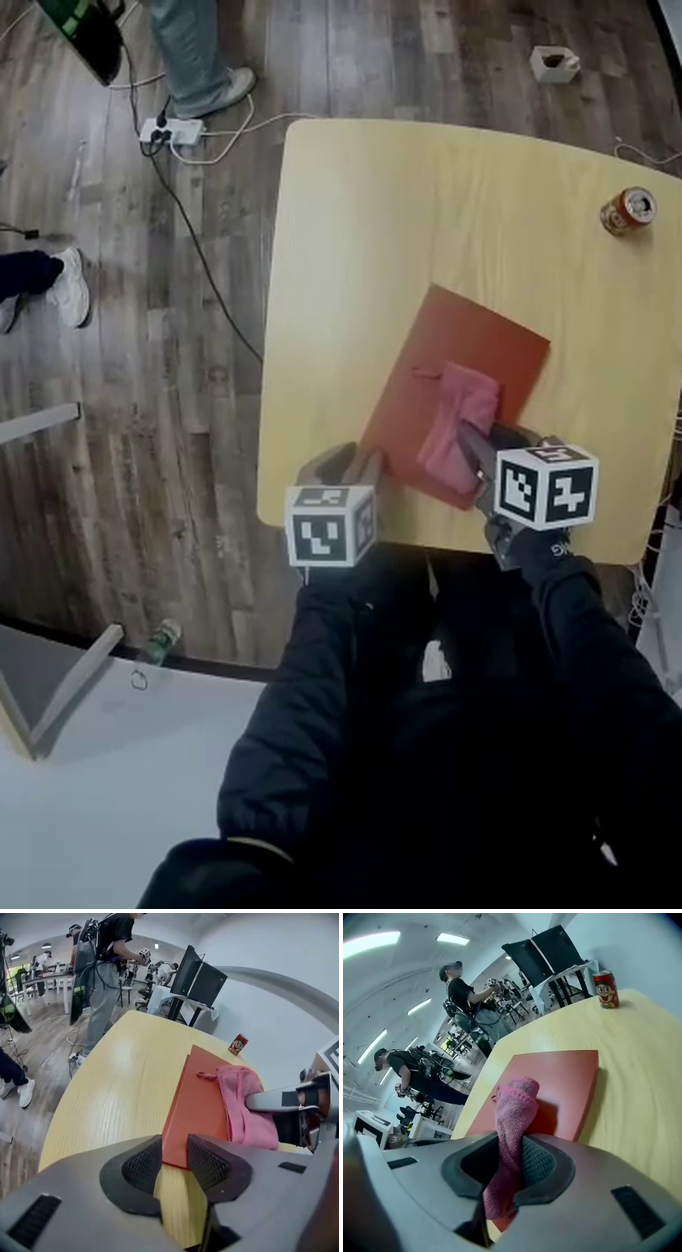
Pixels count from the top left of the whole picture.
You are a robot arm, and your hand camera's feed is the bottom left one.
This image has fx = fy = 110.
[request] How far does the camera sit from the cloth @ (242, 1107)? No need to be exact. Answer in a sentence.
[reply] The depth is 0.14 meters.
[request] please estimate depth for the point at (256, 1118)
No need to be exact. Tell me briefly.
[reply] Maybe 0.12 meters.
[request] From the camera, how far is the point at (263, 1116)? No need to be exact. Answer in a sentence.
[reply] That's 0.12 meters.
